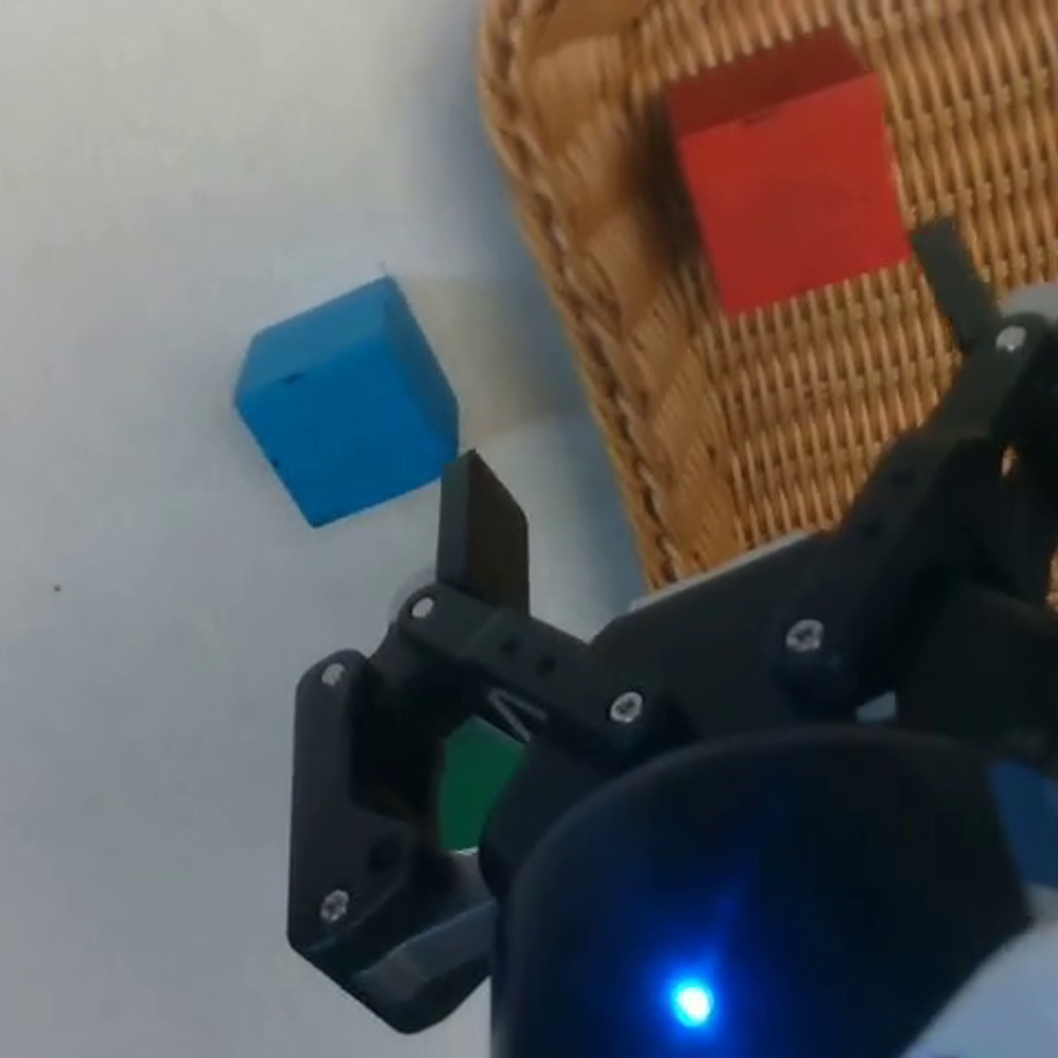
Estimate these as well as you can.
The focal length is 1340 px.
The red block located at 785,168 measures 4.9 cm across.
Looking at the red block located at 785,168 and the blue block located at 344,400, the camera sits closer to the red block.
The direct distance between the red block located at 785,168 and the blue block located at 344,400 works out to 13.8 cm.
